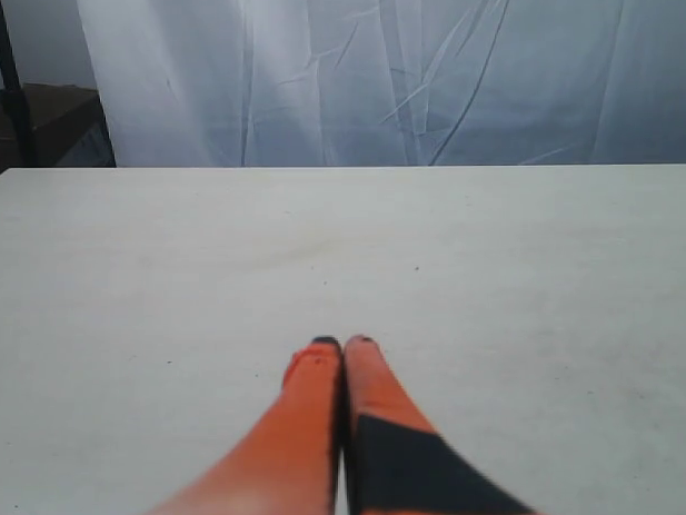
What's the distance from my viewpoint to the dark stand at <10, 81> in centimetres? Digits only.
Answer: 75.3
Give the depth of the surface at <292, 285> relative to the camera. Give it in centimetres. Digits only.
Answer: 47.8
Could you work out the distance between the dark stand at <10, 81> and the surface at <17, 357> in centimetres? Digits only.
Answer: 52.2
What distance is the surface at <475, 144> from the camera at in centimetres? Digits only.
Answer: 83.3
